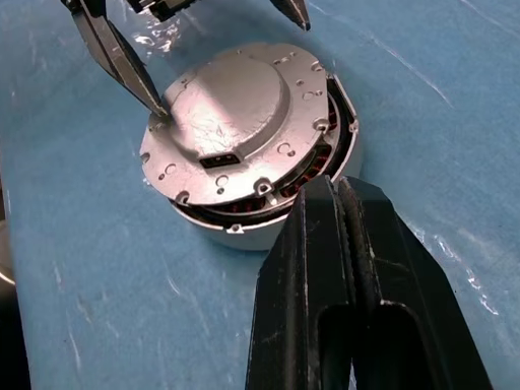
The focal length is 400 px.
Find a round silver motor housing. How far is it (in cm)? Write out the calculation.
Position in the image: (262, 123)
Edges: (173, 205), (331, 74)
Span in the image = √((331 - 173)² + (205 - 74)²) = 205 px
True span ≈ 8.8 cm
Depth = focal length × true span / span in the image = 400 × 8.8 / 205 = 17.2 cm
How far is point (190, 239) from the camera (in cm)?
19.4
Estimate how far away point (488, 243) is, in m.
0.157
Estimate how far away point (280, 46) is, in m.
0.193
